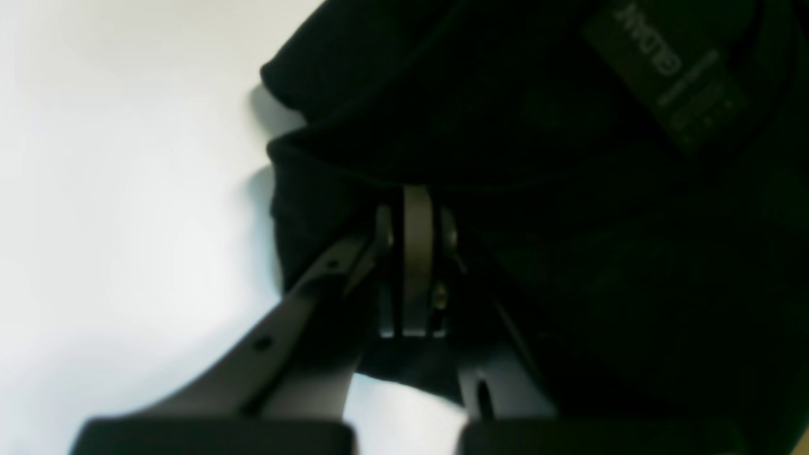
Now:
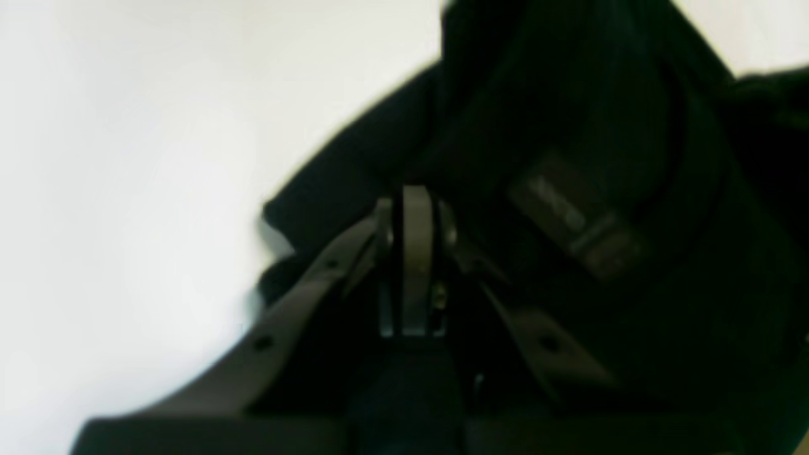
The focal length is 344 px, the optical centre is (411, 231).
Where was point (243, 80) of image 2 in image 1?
out of view
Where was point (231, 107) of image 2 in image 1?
out of view
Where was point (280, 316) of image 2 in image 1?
on the gripper
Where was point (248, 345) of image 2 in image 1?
on the gripper
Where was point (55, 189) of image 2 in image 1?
out of view
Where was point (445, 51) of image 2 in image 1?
out of view
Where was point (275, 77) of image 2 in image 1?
out of view
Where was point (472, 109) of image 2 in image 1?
out of view
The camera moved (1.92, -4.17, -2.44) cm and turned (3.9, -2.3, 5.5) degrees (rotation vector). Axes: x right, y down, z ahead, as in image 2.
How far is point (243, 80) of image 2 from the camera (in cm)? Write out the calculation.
Match in image 1: out of view, so can't triangulate
Depth by eye ≈ 13.4 cm
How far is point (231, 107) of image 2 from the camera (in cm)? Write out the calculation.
Match in image 1: out of view, so can't triangulate
Depth by eye ≈ 13.3 cm
